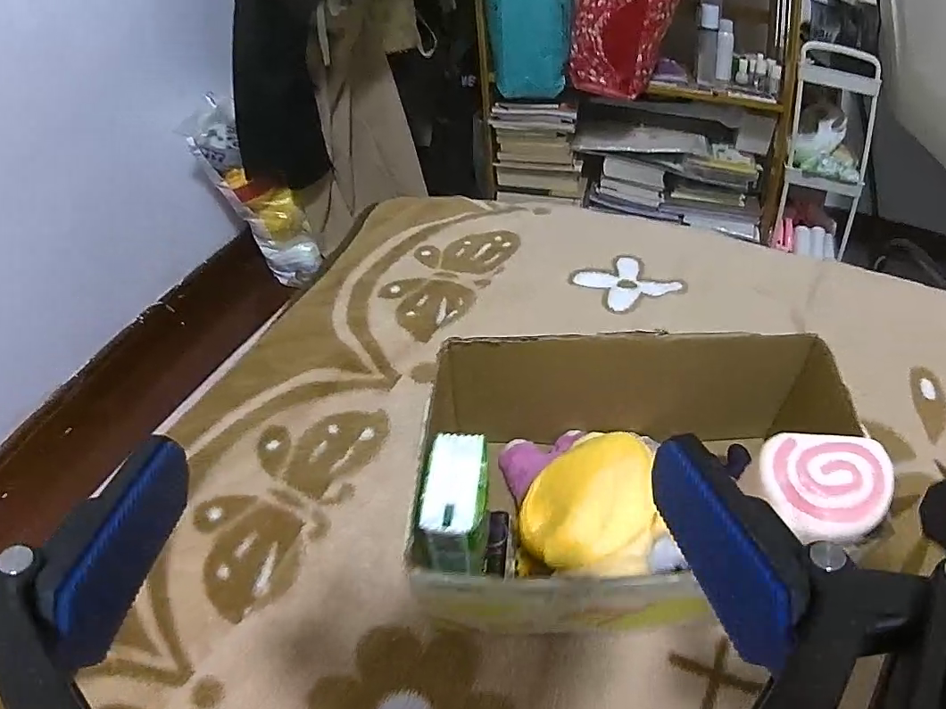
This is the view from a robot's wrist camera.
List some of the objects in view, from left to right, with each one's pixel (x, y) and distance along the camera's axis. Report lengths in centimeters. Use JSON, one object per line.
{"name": "green and white box", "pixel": [452, 524], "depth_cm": 22.8}
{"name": "yellow plush toy", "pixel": [593, 511], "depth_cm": 22.8}
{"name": "cardboard box", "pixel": [723, 390], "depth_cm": 31.6}
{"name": "pink swirl plush", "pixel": [836, 489], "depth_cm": 18.8}
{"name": "white rolling cart", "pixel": [866, 84], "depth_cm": 78.8}

